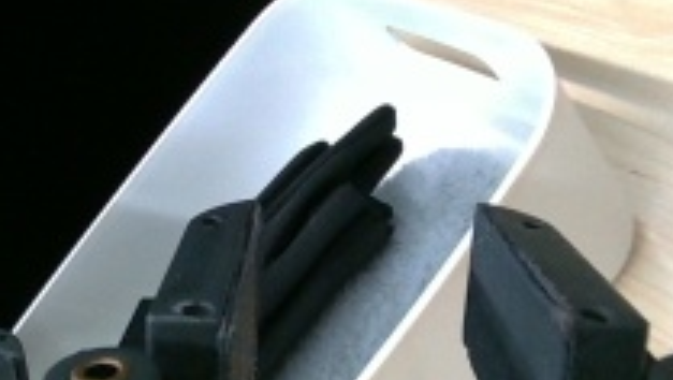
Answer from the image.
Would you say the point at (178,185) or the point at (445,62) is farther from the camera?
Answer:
the point at (178,185)
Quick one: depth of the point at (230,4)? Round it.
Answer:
0.98 metres
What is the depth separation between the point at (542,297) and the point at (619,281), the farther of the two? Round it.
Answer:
0.19 metres
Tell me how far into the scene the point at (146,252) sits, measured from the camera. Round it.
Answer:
0.37 metres
